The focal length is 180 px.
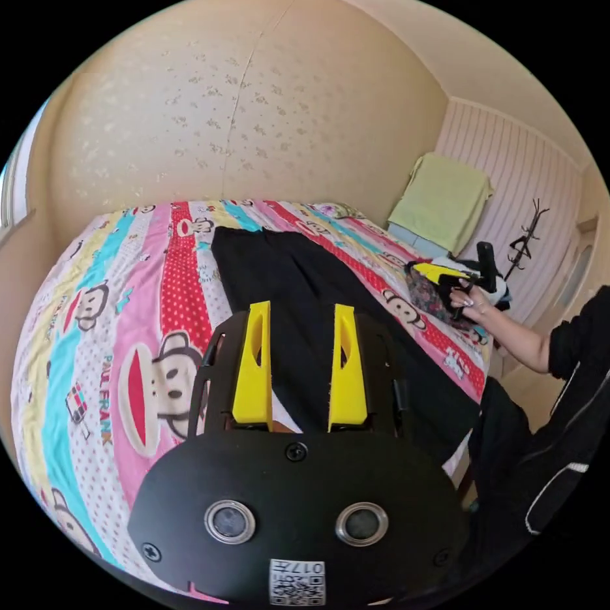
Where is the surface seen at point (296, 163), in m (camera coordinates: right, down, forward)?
(-0.059, -1.002, 1.088)

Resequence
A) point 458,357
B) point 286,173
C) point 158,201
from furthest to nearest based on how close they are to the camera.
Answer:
point 286,173 > point 158,201 > point 458,357

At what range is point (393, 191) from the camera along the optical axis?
1.74 m

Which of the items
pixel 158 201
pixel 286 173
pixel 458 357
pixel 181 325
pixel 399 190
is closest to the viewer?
pixel 181 325

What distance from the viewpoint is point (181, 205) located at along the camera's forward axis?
81.9cm

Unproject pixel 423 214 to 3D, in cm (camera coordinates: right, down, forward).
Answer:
(131.9, -100.7, 167.0)

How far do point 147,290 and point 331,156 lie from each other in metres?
1.50

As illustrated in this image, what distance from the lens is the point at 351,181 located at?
55.29 inches

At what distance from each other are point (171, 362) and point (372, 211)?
211.9cm

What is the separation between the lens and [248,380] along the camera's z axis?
0.236 feet

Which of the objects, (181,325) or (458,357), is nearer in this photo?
(181,325)

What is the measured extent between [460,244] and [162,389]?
2450mm

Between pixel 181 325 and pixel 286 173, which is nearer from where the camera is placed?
pixel 181 325

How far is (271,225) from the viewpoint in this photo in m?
0.85

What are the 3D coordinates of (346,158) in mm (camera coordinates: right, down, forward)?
(339, -1211, 1225)

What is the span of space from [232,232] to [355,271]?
18.38 inches

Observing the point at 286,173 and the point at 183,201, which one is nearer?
the point at 183,201

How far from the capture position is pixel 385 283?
64.2 centimetres

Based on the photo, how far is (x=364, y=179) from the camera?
1456 mm

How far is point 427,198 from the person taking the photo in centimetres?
159.5

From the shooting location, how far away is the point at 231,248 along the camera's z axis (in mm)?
508

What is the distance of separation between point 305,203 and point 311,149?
0.43 m

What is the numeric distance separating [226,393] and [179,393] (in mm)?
234
